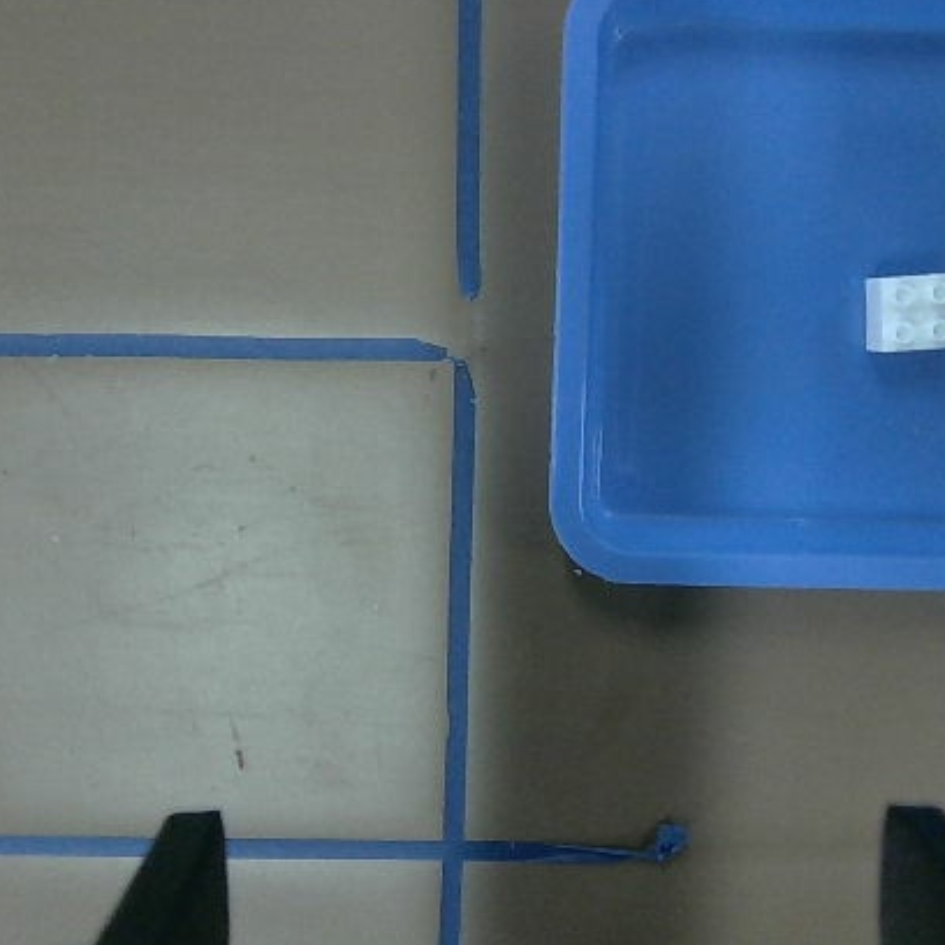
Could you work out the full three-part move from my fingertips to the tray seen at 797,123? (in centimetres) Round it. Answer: 13 right, 16 up, 34 forward
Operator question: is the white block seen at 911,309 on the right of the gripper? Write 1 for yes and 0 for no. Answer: 1
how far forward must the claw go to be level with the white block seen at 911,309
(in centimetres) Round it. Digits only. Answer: 32
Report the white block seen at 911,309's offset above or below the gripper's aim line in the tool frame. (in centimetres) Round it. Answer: 8 up
